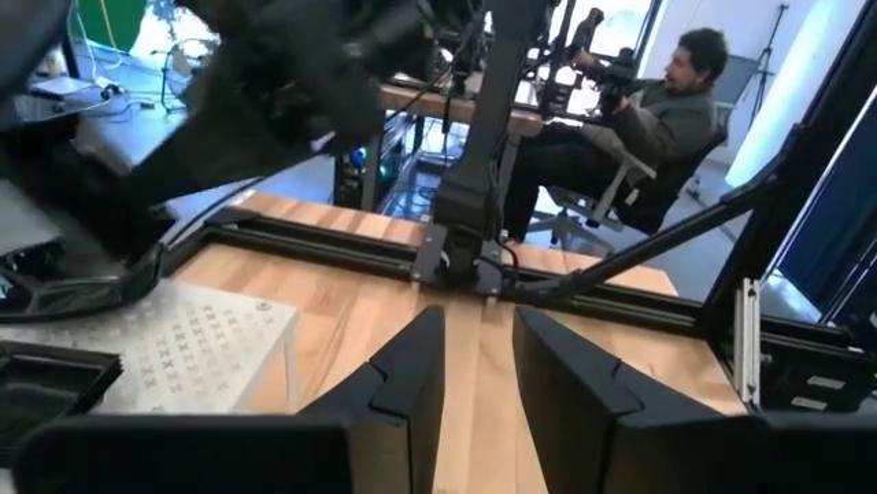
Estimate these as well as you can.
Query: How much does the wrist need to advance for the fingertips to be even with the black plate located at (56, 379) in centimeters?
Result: 9
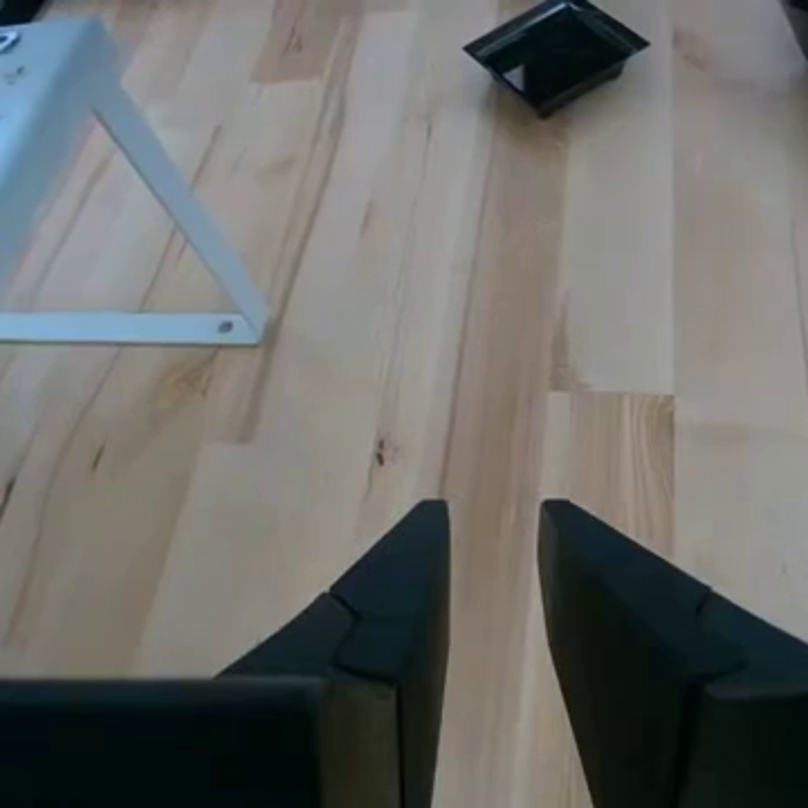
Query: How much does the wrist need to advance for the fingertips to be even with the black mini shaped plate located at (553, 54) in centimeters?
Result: 28
